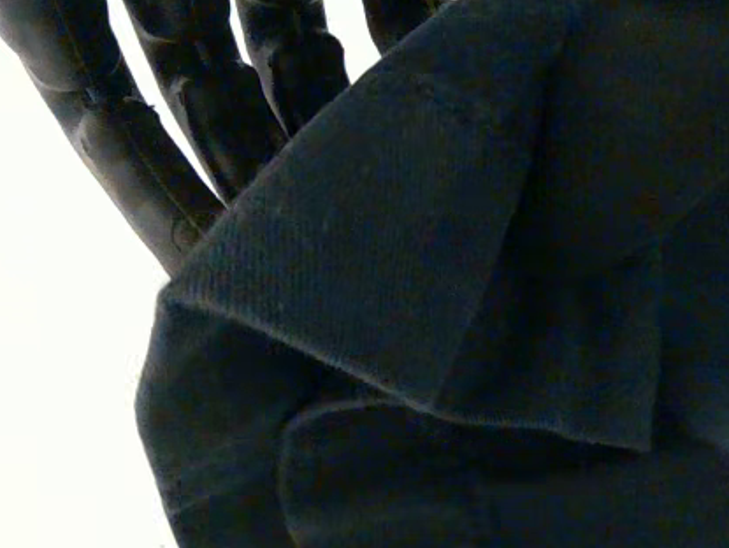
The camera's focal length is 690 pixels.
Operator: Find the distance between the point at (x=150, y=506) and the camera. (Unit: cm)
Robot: about 66.1 centimetres
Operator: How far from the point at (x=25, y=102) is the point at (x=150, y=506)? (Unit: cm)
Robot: about 49.3 centimetres
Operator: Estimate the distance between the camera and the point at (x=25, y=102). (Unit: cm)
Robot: about 82.0 centimetres
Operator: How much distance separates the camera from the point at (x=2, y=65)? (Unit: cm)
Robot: about 83.6 centimetres
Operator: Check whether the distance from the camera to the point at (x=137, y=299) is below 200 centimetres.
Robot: yes
